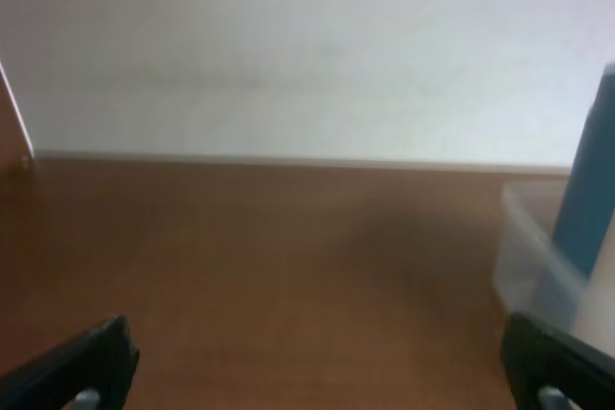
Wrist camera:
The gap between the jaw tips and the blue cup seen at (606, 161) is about 251 mm.
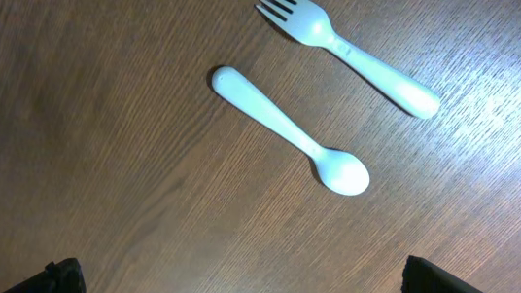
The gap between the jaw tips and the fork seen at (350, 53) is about 196 mm.
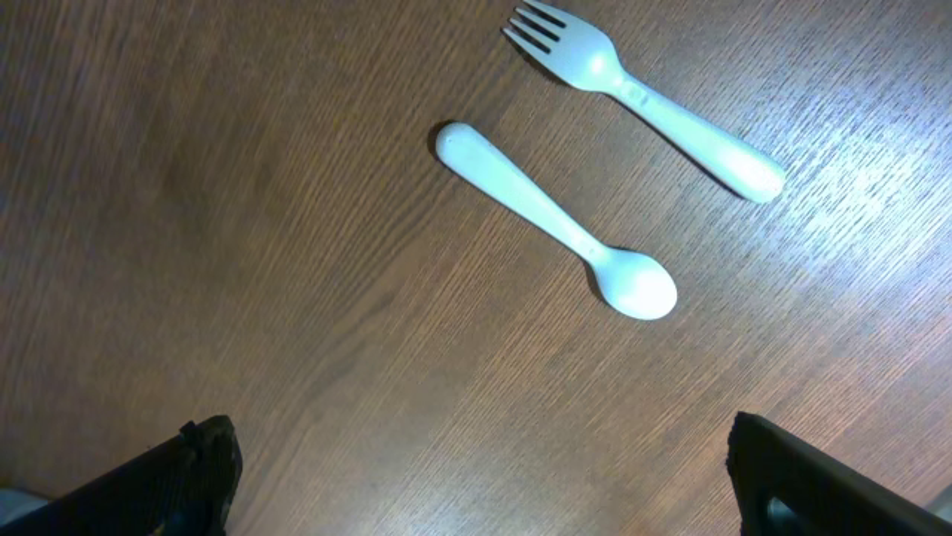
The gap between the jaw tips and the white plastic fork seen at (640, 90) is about 196 mm.
